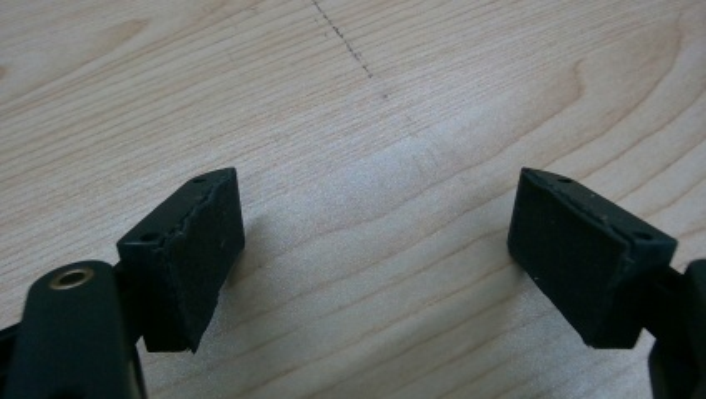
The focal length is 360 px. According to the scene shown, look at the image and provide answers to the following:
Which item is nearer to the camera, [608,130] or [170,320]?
[170,320]

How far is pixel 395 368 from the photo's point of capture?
9.3 centimetres

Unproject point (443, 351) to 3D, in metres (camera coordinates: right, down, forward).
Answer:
(0.024, 0.040, 0.094)

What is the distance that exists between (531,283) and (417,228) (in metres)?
0.04

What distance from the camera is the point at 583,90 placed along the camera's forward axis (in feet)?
0.42

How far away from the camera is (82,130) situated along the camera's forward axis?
0.12 meters

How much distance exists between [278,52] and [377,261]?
0.09m

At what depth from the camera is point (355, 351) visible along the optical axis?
0.308 feet

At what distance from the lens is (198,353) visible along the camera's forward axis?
3.68 inches

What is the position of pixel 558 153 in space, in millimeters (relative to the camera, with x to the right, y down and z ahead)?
(68, -15, 117)

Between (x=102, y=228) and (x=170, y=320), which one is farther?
(x=102, y=228)

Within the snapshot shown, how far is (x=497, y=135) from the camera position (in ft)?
0.40

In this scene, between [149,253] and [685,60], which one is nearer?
[149,253]

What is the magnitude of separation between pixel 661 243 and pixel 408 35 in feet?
0.36

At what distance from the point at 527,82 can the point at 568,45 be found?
0.03m

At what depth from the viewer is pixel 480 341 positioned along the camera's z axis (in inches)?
3.75

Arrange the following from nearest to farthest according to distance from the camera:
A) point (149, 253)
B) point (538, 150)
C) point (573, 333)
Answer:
point (149, 253) → point (573, 333) → point (538, 150)

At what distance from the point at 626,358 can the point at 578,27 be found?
4.83 inches

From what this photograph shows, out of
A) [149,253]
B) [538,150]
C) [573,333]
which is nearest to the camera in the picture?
[149,253]

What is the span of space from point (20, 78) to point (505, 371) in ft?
0.60

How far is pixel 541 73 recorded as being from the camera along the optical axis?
132 mm

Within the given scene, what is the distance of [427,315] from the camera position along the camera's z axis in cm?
9.8

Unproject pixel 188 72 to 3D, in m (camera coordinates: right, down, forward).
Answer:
(-0.058, -0.046, 0.129)
